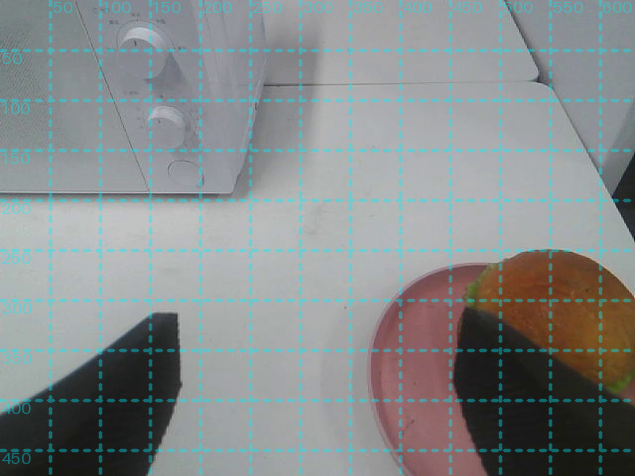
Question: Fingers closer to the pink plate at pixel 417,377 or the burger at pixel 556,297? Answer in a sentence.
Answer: Out of the burger at pixel 556,297 and the pink plate at pixel 417,377, the TCP is closer to the burger.

